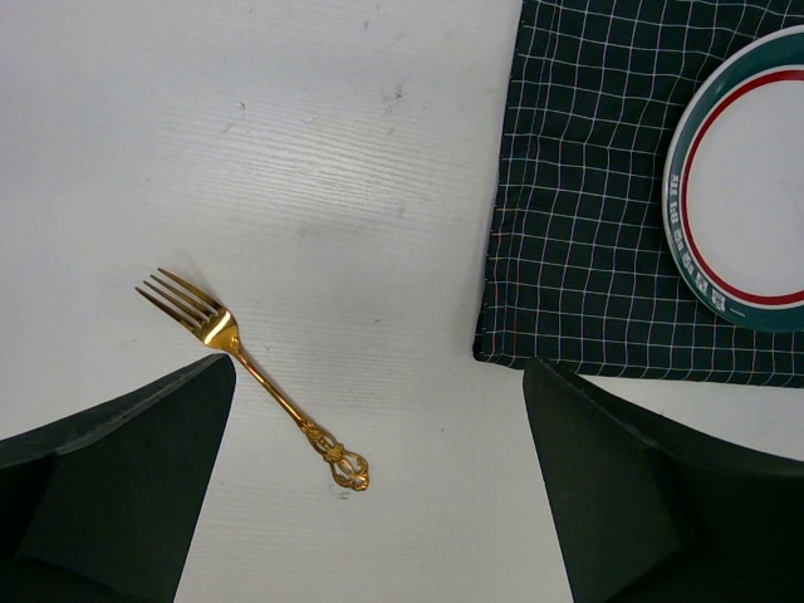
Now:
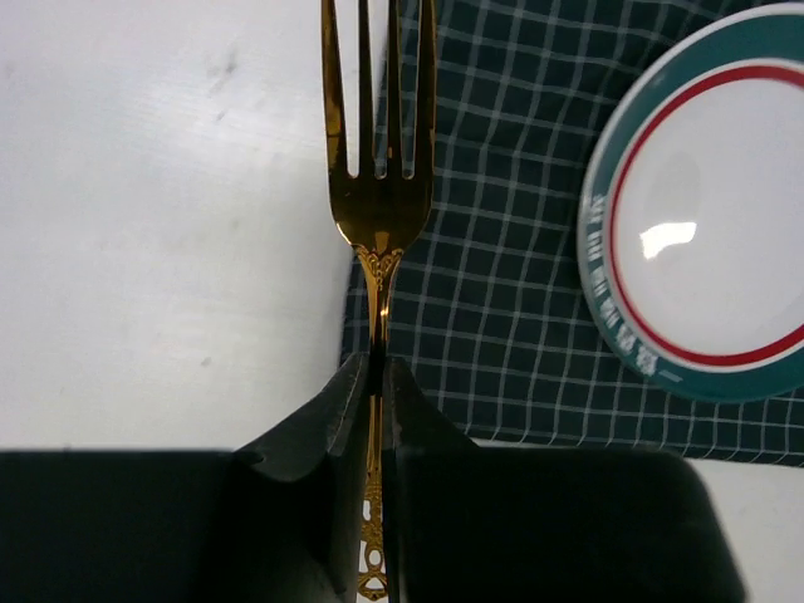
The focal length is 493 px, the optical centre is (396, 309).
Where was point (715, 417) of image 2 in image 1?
[772, 348]
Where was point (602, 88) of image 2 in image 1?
[670, 96]
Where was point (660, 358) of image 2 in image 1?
[727, 299]
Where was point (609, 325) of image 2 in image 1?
[690, 273]
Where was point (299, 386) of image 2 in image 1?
[448, 337]
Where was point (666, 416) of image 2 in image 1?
[733, 349]
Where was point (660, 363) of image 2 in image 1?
[728, 303]
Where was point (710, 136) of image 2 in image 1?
[754, 125]
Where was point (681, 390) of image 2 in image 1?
[746, 323]
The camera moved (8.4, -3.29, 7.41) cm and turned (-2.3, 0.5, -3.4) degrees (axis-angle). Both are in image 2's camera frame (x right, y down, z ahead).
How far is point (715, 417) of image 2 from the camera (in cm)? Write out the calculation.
Match in image 1: (772, 348)
Lens distortion: small
Corrected for the turn = (772, 348) rotated by (2.3, -0.5, 3.4) degrees = (762, 350)
Shift in y = 350 − 417 = -67 px
Pixels from centre = 350 − 309 = 41 px
Depth = (focal length × move down − pixels from centre × move ahead) / shift = (493 × (-3.29) − 41 × 7.41) / (-67) = (-1621.97 − 303.81) / (-67) = -1925.78 / (-67) = 28.7 cm
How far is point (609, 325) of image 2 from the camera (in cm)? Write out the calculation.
Match in image 1: (690, 273)
Lens distortion: small
Corrected for the turn = (690, 273) rotated by (2.3, -0.5, 3.4) degrees = (687, 271)
Shift in x = 687 − 609 = 78 px
Pixels from centre = 687 − 396 = 291 px
Depth = (focal length × move right − pixels from centre × move ahead) / shift = (493 × 8.4 − 291 × 7.41) / 78 = (4141.2 − 2156.31) / 78 = 1984.89 / 78 = 25.4 cm
